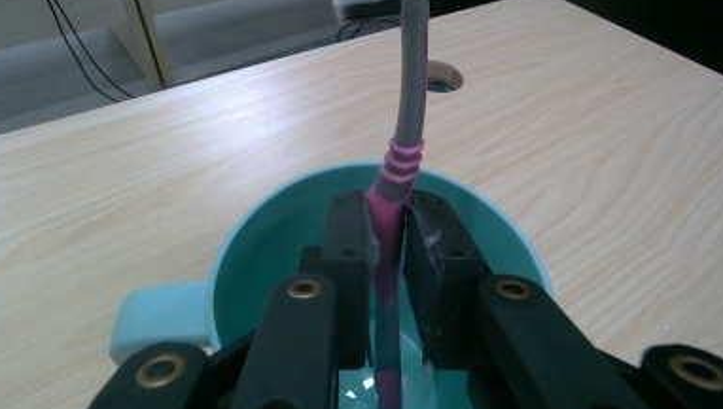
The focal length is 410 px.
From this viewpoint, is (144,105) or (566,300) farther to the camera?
(144,105)

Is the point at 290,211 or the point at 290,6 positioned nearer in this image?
the point at 290,211

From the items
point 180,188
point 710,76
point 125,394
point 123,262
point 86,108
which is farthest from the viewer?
point 86,108

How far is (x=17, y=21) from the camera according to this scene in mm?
1034

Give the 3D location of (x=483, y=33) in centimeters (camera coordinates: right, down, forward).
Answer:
(12.3, -17.4, 41.7)

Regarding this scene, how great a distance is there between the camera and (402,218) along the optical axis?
9.9 cm

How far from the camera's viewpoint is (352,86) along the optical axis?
337 mm

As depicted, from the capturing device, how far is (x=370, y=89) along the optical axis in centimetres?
33.5

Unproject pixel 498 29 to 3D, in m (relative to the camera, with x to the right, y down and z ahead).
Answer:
(0.141, -0.181, 0.426)

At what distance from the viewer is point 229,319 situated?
0.110 meters

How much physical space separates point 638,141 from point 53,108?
156.7 centimetres

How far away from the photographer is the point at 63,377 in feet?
0.567

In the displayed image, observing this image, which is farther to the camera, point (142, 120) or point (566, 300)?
point (142, 120)

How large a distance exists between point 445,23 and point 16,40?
1225 millimetres

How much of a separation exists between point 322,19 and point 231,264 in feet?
6.344

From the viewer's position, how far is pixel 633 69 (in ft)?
1.300

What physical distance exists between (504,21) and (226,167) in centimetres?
34.2

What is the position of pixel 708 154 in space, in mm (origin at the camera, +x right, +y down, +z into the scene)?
(264, -38, 319)

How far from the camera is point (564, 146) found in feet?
1.015

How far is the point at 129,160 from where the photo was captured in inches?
10.22

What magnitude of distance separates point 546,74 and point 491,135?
115mm

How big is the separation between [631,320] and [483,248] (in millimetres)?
142

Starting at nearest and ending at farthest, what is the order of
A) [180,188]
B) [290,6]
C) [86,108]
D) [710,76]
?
1. [180,188]
2. [710,76]
3. [86,108]
4. [290,6]
